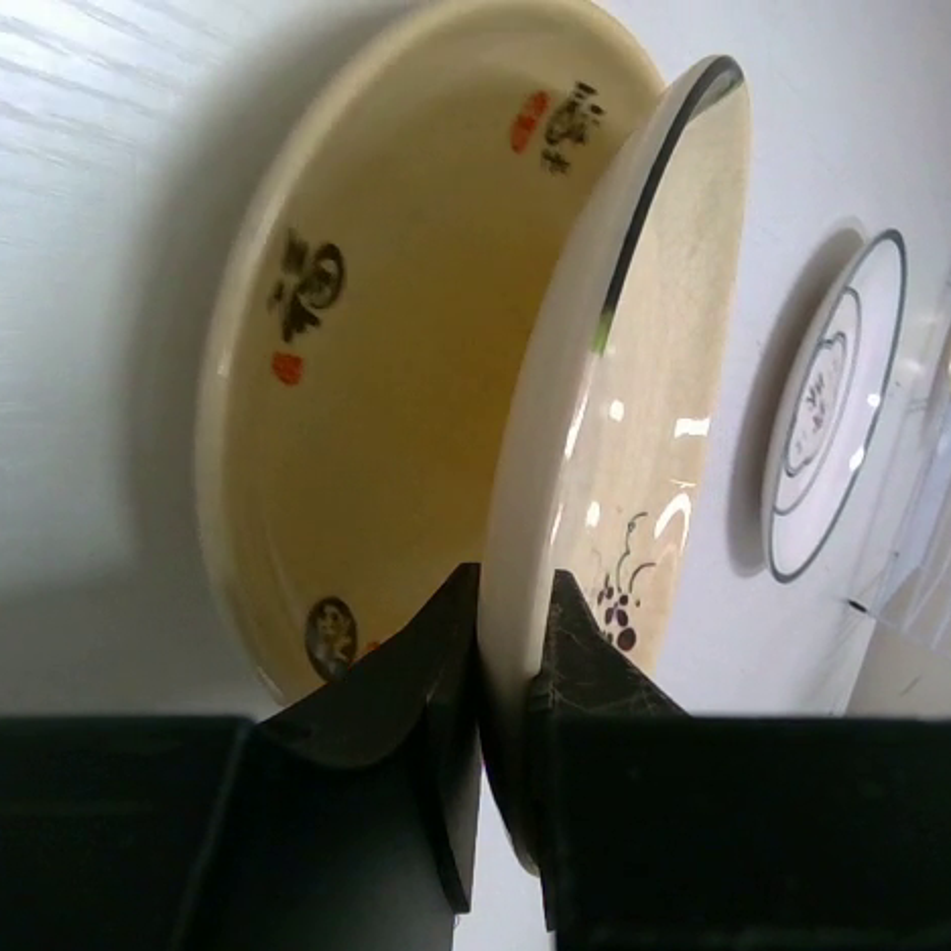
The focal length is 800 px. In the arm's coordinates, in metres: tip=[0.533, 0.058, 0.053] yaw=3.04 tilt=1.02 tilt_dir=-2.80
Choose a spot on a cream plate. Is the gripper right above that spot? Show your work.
Cream plate: at (407, 224)
Going straight down, the gripper lands at: (397, 537)
Gap right in the picture ≈ 0.011 m
Gap up in the picture ≈ 0.060 m
Picture right, in the arm's axes = (cos(yaw), sin(yaw)) = (cos(3.04), sin(3.04)) = (-0.995, 0.101)
Picture up, in the arm's axes = (-sin(yaw), cos(yaw)) = (-0.101, -0.995)
Move = gap right · picture right + gap up · picture up = 0.011 · (-0.995, 0.101) + 0.060 · (-0.101, -0.995) = (-0.017, -0.059) m
Target = tip + move = (0.533, 0.058) + (-0.017, -0.059) = (0.516, -0.001) m
Length of the move = √((-0.017)² + (-0.059)²) = 0.061 m
Lined up (within 0.02 m)? 0.061 ≥ 0.02, so no
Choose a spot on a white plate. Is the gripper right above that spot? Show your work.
White plate: at (828, 415)
Going straight down, the gripper lands at: (397, 537)
Gap right in the picture ≈ 0.315 m
Gap up in the picture ≈ -0.086 m (measured parallel to the ground, though from here the point appears above the landing spot)
Picture right, in the arm's axes = (cos(yaw), sin(yaw)) = (cos(3.04), sin(3.04)) = (-0.995, 0.101)
Picture up, in the arm's axes = (-sin(yaw), cos(yaw)) = (-0.101, -0.995)
Move = gap right · picture right + gap up · picture up = 0.315 · (-0.995, 0.101) + (-0.086) · (-0.101, -0.995) = (-0.305, 0.117) m
Target = tip + move = (0.533, 0.058) + (-0.305, 0.117) = (0.228, 0.175) m
Length of the move = √((-0.305)² + 0.117²) = 0.327 m
Lined up (within 0.02 m)? 0.327 ≥ 0.02, so no
